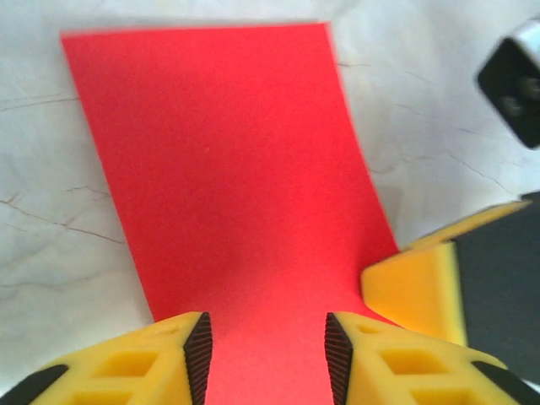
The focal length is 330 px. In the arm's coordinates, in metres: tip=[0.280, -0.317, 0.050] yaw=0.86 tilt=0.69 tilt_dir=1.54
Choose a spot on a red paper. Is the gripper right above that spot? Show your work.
Red paper: at (250, 211)
Spot straight below the gripper: (227, 302)
Offset right in the image: about 0.009 m
Offset up in the image: about 0.030 m
Image right, in the arm's axes = (cos(yaw), sin(yaw)) = (cos(0.86), sin(0.86)) = (0.652, 0.758)
Image up, in the arm's axes = (-sin(yaw), cos(yaw)) = (-0.758, 0.652)
Move = offset right * image right + offset up * image up = 0.009 * (0.652, 0.758) + 0.030 * (-0.758, 0.652) = (-0.017, 0.026) m
Goal = tip + move = (0.280, -0.317) + (-0.017, 0.026) = (0.263, -0.291) m
Length of the move = sqrt((-0.017)^2 + 0.026^2) = 0.031 m
Lined up (within 0.02 m)? 0.031 >= 0.02, so no
